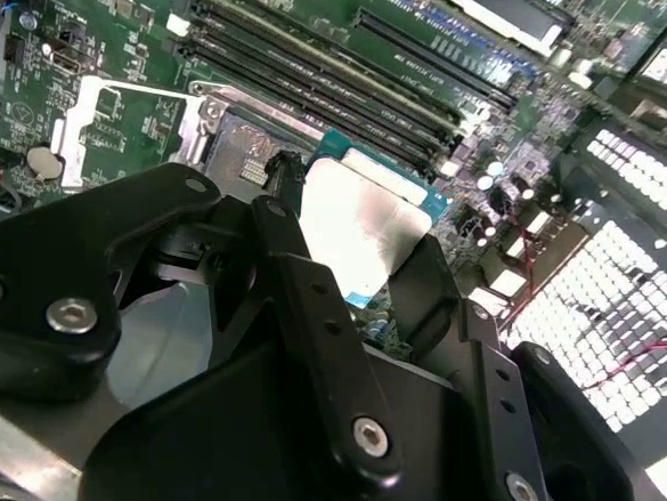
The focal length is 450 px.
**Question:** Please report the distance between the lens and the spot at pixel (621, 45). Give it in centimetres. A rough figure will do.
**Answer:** Close to 22 cm.

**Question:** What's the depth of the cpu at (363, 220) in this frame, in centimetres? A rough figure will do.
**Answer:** I'd estimate 15 cm.

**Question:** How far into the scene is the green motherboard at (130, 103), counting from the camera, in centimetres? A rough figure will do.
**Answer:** 24 cm.

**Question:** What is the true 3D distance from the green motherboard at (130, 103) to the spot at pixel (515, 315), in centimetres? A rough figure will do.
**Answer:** I'd say 24 cm.

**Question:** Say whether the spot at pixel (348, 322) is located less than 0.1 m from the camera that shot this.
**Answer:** yes

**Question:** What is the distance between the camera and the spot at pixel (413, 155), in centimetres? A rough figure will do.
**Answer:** Approximately 25 cm.

